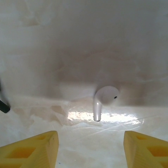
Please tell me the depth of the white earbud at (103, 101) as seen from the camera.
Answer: About 11.3 centimetres
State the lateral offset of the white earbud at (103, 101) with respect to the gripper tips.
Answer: 1.0 centimetres right
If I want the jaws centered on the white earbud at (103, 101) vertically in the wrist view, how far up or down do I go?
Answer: 1.2 centimetres up
